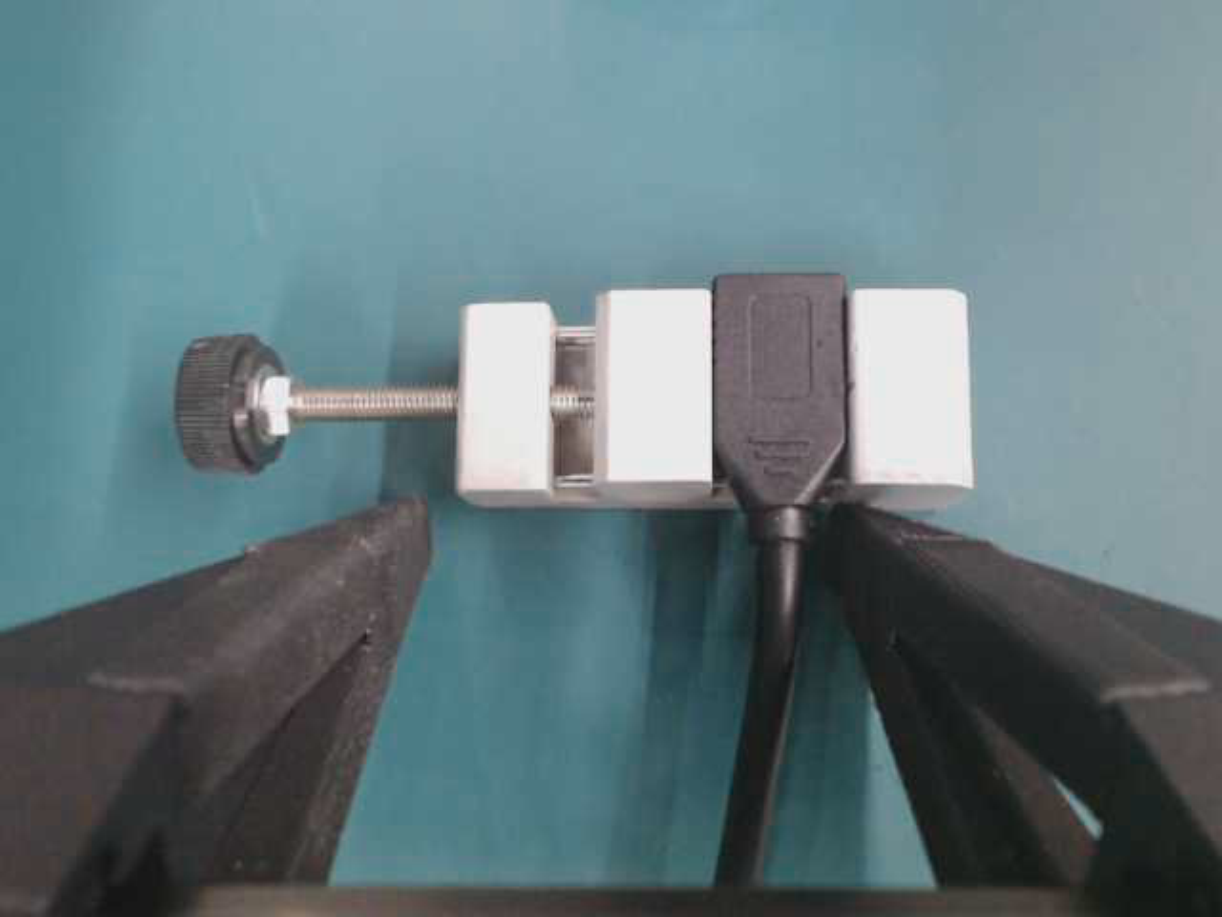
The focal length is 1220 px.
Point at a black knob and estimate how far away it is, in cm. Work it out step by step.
Pixel: (214, 419)
Edge pixels: (227, 470), (230, 336)
Size in the image = √((230 - 227)² + (470 - 336)²) = 134 px
Actual size ≈ 1.7 cm
Depth = focal length · actual size / size in the image = 1220 · 1.7 / 134 = 15.5 cm
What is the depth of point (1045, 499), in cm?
16.6
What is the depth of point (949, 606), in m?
0.120
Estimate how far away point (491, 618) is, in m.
0.171
